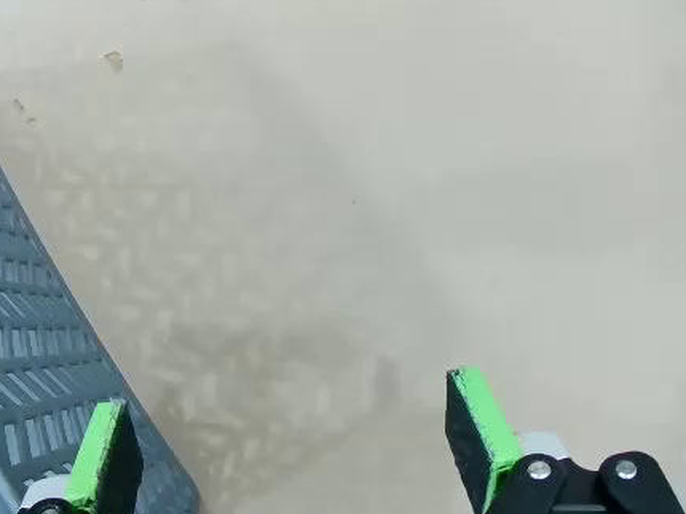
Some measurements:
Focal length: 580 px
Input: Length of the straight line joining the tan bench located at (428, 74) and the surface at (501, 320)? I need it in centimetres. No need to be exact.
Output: 12 cm
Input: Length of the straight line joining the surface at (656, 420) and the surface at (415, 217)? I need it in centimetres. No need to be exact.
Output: 15 cm
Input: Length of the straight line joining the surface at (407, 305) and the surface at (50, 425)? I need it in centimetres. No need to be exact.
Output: 15 cm
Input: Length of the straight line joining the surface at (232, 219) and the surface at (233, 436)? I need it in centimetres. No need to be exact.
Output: 10 cm
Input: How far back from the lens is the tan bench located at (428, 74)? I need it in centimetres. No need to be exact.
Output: 26 cm
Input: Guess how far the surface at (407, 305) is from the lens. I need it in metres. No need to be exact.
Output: 0.25 m
